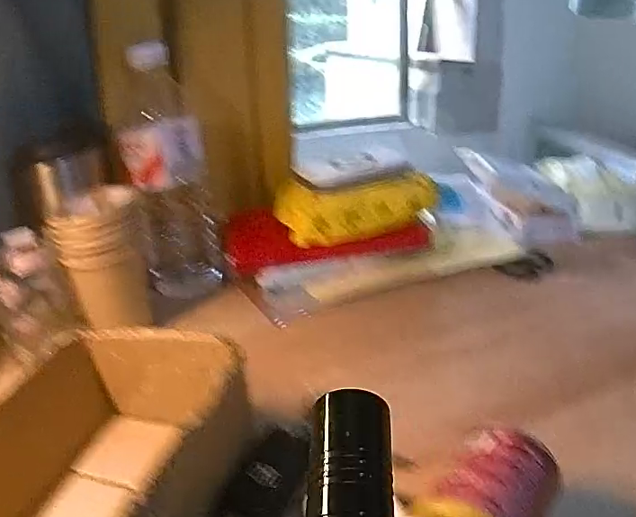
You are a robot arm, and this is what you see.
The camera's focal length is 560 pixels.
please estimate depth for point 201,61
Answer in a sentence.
The camera sees point 201,61 at a depth of 0.480 meters.
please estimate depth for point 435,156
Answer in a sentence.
The camera sees point 435,156 at a depth of 2.329 meters.
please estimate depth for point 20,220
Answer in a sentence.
The camera sees point 20,220 at a depth of 0.454 meters.
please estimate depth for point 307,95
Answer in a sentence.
The camera sees point 307,95 at a depth of 2.511 meters.
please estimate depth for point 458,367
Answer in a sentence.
The camera sees point 458,367 at a depth of 0.372 meters.
